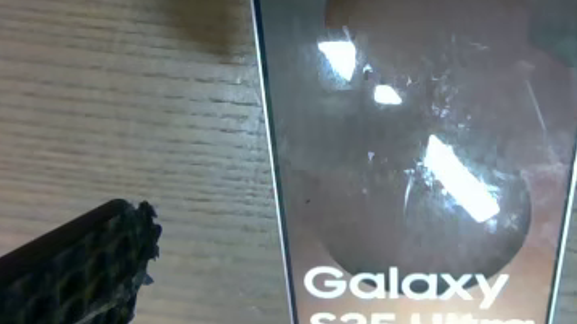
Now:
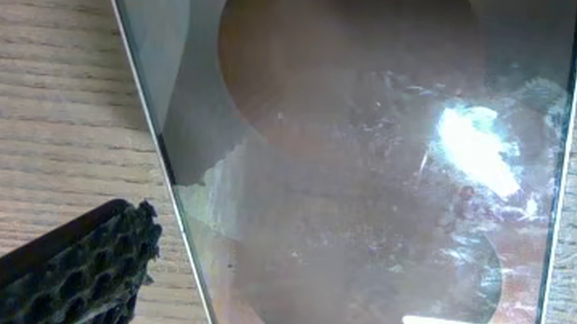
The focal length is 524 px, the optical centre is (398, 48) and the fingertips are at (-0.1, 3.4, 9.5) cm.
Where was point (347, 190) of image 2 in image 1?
[412, 132]
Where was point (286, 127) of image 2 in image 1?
[370, 77]
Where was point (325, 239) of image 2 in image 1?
[390, 176]
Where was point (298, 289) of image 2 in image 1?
[363, 224]
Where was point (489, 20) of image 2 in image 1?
out of view
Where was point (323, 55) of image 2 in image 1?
[406, 18]
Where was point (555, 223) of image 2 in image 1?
[575, 163]
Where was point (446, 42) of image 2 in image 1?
[499, 10]
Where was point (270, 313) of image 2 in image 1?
[337, 248]
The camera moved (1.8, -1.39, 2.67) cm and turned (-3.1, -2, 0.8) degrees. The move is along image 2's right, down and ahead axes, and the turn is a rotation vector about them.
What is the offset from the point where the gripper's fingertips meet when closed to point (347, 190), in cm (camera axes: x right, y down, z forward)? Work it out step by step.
In image 1: (412, 132)
Lens distortion: small
Without the rotation = (412, 132) rotated by (3.1, 2, -0.8) degrees = (431, 103)
Shift in y = 103 - 190 = -87 px
Pixels from centre = 103 - 48 = 55 px
Depth = (focal length * move down - pixels from centre * move ahead) / shift = (524 * (-1.39) - 55 * 2.67) / (-87) = (-728.36 - 146.85) / (-87) = -875.21 / (-87) = 10.1 cm
Right of the camera = (x - centre x) * depth / focal length = (347 - 398) * 10.1 / 524 = -1.0 cm
Down from the camera = (y - centre y) * depth / focal length = (190 - 48) * 10.1 / 524 = 2.7 cm
From the fingertips = (right, down, depth) - fingertips = (-1.0, 2.7, 10.1) - (-0.1, 3.4, 9.5) = (-0.9, -0.7, 0.6) cm
Is that point where the fingertips would close? maybe
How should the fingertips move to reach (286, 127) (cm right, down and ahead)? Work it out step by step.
In image 1: (370, 77)
Lens distortion: small
Without the rotation = (370, 77) rotated by (3.1, 2, -0.8) degrees = (389, 49)
Shift in x = 389 - 286 = 103 px
Pixels from centre = 389 - 398 = -9 px
Depth = (focal length * move right - pixels from centre * move ahead) / shift = (524 * 1.8 - (-9) * 2.67) / 103 = (943.2 - (-24.03)) / 103 = 967.23 / 103 = 9.4 cm
Right of the camera = (x - centre x) * depth / focal length = (286 - 398) * 9.4 / 524 = -2.0 cm
Down from the camera = (y - centre y) * depth / focal length = (127 - 48) * 9.4 / 524 = 1.4 cm
From the fingertips = (right, down, depth) - fingertips = (-2.0, 1.4, 9.4) - (-0.1, 3.4, 9.5) = (-1.9, -2.0, -0.1) cm
Is that point where the fingertips would close? maybe
